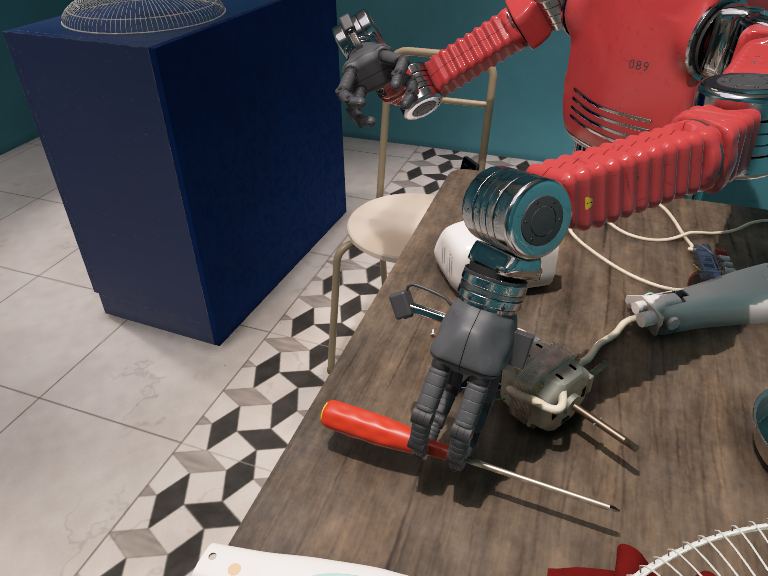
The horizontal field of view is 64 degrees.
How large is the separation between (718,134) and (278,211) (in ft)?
5.409

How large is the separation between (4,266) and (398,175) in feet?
5.509

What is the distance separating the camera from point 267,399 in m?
1.734

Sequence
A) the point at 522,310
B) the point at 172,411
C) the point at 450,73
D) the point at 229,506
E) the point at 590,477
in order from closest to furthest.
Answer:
the point at 590,477, the point at 522,310, the point at 450,73, the point at 229,506, the point at 172,411

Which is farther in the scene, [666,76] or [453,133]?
[453,133]

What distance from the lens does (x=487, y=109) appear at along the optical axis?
1.590m

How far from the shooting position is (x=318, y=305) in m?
2.088

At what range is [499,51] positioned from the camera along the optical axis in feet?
4.279

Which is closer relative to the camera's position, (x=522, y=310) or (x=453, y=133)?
(x=522, y=310)

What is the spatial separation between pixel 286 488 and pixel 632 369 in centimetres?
43.3

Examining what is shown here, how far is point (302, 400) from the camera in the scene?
1730mm

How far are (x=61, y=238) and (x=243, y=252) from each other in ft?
3.321

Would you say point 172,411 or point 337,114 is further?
point 337,114

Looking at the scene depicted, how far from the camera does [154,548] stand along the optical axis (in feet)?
4.485

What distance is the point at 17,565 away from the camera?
1337 mm

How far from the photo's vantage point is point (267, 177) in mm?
1966

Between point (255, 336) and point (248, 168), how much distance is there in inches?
20.79

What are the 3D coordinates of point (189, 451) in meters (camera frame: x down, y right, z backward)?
(0.424, -0.505, -1.586)

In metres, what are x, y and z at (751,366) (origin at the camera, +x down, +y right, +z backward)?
(0.096, 0.448, -0.746)

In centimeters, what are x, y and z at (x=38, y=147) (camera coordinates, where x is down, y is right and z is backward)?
(-74.0, -182.0, -322.2)

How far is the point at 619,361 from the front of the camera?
75.5cm

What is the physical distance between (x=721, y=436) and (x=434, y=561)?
348mm

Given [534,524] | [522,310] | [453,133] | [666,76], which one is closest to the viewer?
[534,524]
